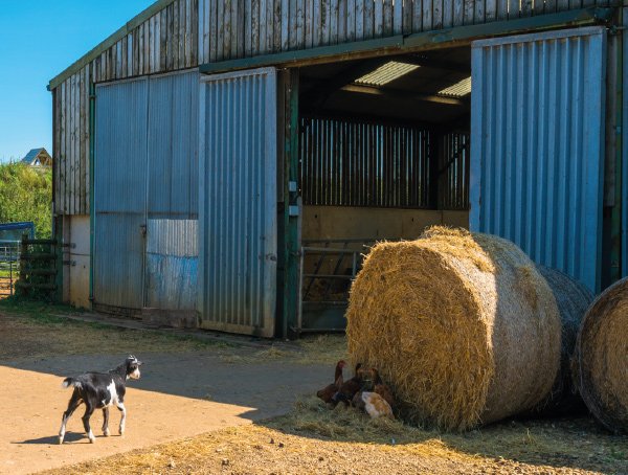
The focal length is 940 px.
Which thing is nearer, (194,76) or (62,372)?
(62,372)

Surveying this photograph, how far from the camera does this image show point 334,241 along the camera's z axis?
15.8 metres

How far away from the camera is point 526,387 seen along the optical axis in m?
7.41

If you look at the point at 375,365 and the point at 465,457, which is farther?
the point at 375,365

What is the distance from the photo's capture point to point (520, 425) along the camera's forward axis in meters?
7.66

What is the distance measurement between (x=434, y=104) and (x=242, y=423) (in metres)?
12.0

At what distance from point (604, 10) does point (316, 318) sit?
6235mm

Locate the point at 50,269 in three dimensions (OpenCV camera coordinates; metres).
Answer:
(-5.06, 0.61, 18.08)

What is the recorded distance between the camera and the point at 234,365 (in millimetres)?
10875

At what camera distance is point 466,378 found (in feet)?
23.3

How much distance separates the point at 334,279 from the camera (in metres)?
16.4

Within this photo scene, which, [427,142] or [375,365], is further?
[427,142]

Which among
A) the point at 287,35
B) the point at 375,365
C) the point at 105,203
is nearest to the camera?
the point at 375,365

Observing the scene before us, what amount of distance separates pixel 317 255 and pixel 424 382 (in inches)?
380

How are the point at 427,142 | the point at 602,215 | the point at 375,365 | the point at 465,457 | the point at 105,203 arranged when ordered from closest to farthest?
the point at 465,457 < the point at 375,365 < the point at 602,215 < the point at 105,203 < the point at 427,142

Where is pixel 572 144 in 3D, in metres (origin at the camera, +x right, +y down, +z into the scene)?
(2.72, -0.98, 9.91)

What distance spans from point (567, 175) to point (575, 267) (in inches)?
38.7

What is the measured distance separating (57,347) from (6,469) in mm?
6302

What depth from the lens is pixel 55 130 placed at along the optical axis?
18.3 m

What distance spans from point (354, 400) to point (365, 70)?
28.9 feet

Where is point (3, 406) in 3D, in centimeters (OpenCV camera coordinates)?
(-267, 146, 810)

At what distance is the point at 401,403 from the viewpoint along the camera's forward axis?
7.65 m

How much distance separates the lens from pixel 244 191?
13.6m
